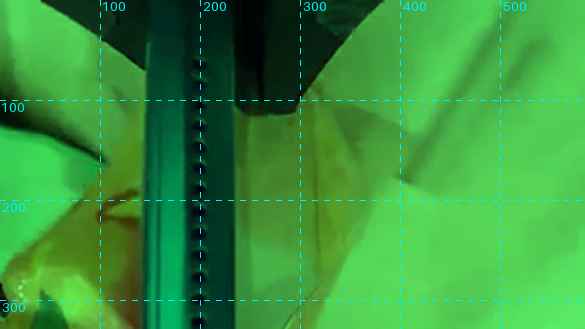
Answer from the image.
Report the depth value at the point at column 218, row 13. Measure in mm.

The point at column 218, row 13 sits about 65 mm away.

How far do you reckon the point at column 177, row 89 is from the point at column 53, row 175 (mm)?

Just about 330 mm.

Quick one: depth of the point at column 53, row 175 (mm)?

Approximately 364 mm.

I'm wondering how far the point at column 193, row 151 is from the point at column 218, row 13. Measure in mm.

Roughly 16 mm in a straight line.

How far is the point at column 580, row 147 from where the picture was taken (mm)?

I'd say 238 mm.

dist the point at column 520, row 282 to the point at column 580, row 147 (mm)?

The distance is about 96 mm.

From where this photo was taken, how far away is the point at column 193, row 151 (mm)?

The camera is 66 mm from the point at column 193, row 151.

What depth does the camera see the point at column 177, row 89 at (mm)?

I'd estimate 65 mm.

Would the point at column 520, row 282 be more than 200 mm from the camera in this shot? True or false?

True

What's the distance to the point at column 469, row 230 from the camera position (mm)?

Around 292 mm.

